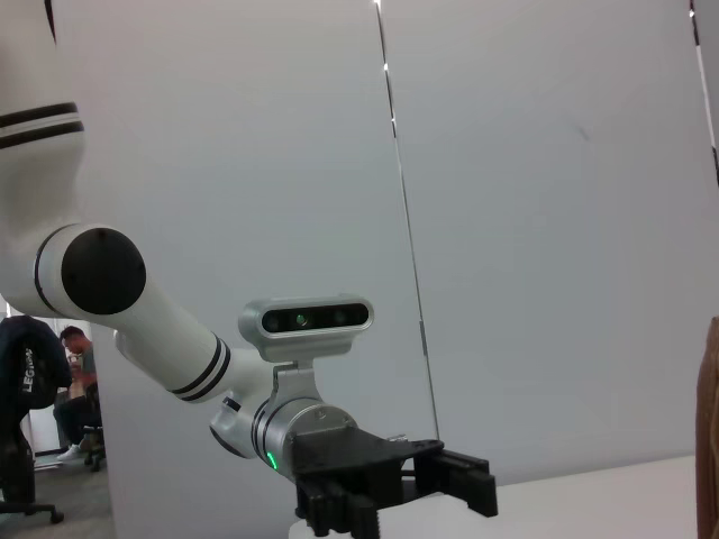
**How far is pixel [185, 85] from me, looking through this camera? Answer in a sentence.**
I'd estimate 837 mm.

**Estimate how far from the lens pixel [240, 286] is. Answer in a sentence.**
I'd say 834 mm.

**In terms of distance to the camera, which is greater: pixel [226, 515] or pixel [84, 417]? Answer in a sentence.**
Pixel [84, 417] is the farther one.

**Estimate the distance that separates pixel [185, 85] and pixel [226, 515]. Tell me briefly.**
Straight line: 522 mm.

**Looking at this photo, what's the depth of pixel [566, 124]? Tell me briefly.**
Roughly 868 mm.

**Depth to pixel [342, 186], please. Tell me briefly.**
850 mm, roughly.

